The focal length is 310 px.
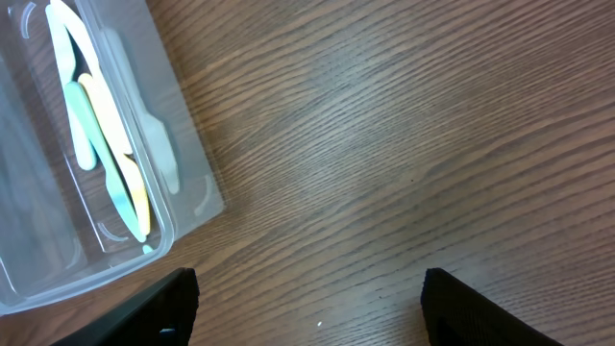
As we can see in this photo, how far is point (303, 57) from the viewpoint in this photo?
0.879 ft

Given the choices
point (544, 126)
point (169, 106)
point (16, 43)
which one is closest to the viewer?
point (544, 126)

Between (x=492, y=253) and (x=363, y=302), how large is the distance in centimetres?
11.3

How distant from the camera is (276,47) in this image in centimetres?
27.3

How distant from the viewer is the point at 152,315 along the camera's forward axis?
2.78 inches

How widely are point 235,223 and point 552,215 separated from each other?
0.261 metres

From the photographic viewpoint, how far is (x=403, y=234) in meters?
0.261

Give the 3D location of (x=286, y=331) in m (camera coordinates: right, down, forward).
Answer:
(-0.017, 0.152, 0.296)

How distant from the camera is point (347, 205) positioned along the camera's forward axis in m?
0.271

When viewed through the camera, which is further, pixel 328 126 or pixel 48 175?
pixel 48 175

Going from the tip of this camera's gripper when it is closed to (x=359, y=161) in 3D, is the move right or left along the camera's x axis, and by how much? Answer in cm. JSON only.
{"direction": "right", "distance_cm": 4.7}

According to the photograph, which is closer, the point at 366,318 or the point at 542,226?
the point at 542,226

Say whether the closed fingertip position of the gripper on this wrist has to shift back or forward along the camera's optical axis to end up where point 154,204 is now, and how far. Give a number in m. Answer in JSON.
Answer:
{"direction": "forward", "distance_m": 0.107}

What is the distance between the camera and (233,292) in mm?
306

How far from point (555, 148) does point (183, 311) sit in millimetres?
268

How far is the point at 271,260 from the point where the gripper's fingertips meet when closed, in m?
0.207

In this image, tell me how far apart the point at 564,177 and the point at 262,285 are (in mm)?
265

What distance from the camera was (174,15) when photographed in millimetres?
294

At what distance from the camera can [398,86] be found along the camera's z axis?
251 mm

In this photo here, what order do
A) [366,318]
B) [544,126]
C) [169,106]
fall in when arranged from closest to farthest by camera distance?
[544,126] < [366,318] < [169,106]

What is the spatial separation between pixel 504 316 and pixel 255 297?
0.885ft

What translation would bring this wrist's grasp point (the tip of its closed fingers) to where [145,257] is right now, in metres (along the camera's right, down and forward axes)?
(-0.108, 0.023, 0.116)

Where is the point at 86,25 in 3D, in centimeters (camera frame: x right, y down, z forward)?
(-22.0, -14.7, 31.0)

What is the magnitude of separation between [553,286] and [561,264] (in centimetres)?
1.8

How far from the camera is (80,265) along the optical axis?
35.1cm

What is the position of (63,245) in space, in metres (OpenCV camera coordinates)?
(-0.276, 0.085, 0.354)

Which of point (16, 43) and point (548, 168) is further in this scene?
point (16, 43)
